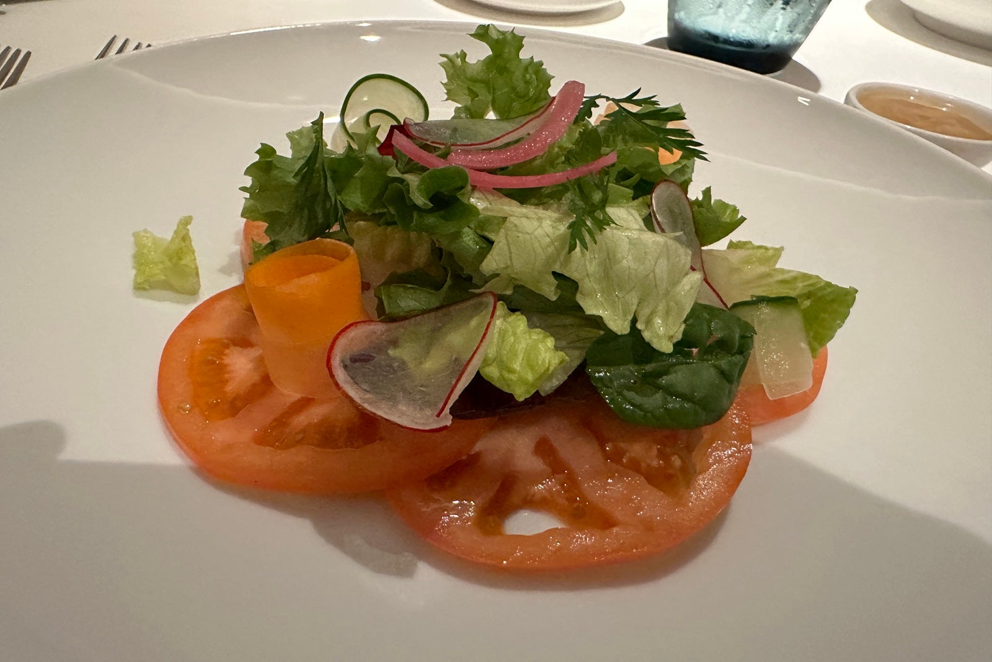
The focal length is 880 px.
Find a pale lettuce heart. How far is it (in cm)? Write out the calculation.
Pixel: (596, 270)
Opposite edges: (477, 203), (692, 304)
Size in the image = sqrt((692 - 477)^2 + (304 - 203)^2) = 238 px
True size ≈ 4.9 cm
Distance from the camera = focal length * true size / size in the image = 880 * 4.9 / 238 = 18.1 cm
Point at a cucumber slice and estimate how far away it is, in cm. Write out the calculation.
Pixel: (777, 345)
Opposite edges: (765, 297), (788, 395)
Size in the image = sqrt((788 - 765)^2 + (395 - 297)^2) = 101 px
True size ≈ 2.2 cm
Distance from the camera = focal length * true size / size in the image = 880 * 2.2 / 101 = 19.2 cm
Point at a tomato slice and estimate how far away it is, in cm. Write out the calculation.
Pixel: (578, 486)
Opposite edges: (396, 510), (747, 463)
Size in the image = sqrt((747 - 396)^2 + (510 - 463)^2) = 354 px
True size ≈ 7.2 cm
Distance from the camera = focal length * true size / size in the image = 880 * 7.2 / 354 = 17.9 cm
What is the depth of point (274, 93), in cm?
26.6
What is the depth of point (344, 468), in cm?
17.3
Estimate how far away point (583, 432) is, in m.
0.188
